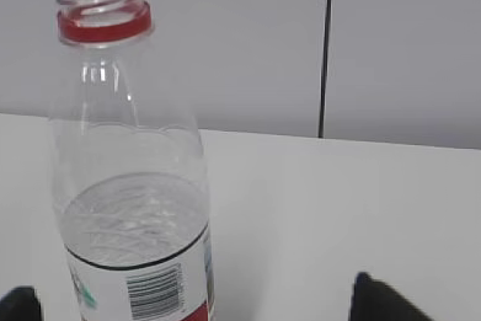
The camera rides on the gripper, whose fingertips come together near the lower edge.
**Question:** The distance from the gripper fingertips to the bottle seen at (131,192) is what? Give it in cm. Roughly is fine.
**Answer:** About 11 centimeters from the bottle seen at (131,192).

